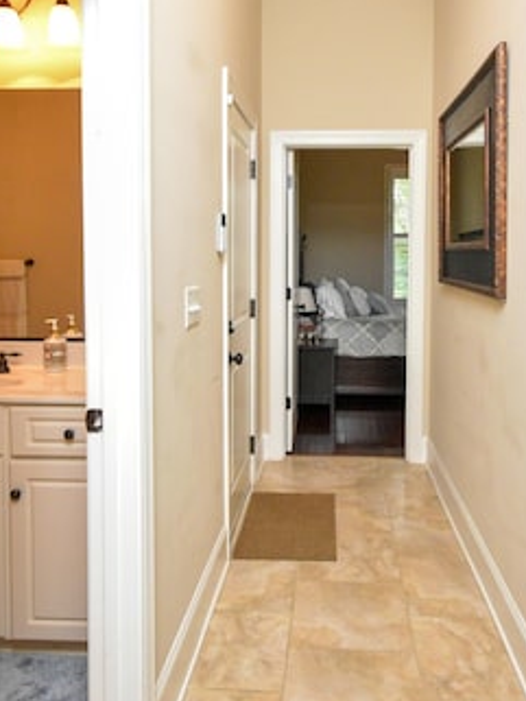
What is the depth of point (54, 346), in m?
2.409
